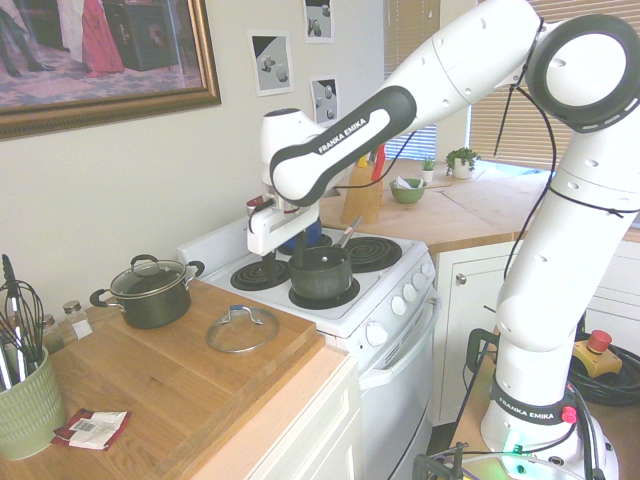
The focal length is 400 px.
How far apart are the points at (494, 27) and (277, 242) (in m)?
0.50
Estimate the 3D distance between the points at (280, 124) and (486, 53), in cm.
33.7
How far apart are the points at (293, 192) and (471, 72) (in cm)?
29.7
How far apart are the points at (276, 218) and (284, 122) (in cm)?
17.8
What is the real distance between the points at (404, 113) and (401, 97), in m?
0.02
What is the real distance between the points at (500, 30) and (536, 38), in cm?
4.9
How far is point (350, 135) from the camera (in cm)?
57.1
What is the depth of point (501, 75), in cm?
52.2
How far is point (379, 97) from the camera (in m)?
0.55
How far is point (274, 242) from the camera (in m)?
0.78
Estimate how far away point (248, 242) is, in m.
0.76
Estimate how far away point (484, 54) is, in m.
0.50
